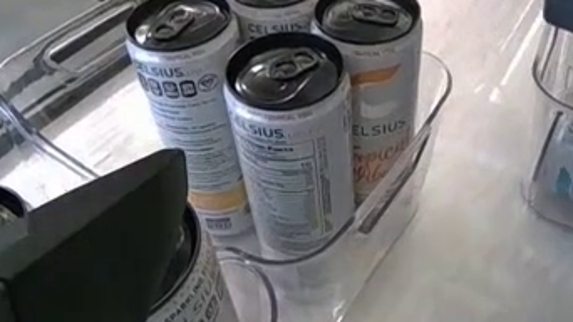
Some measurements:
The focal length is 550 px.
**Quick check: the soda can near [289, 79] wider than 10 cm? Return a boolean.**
False

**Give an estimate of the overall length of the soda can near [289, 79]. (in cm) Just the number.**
10.7

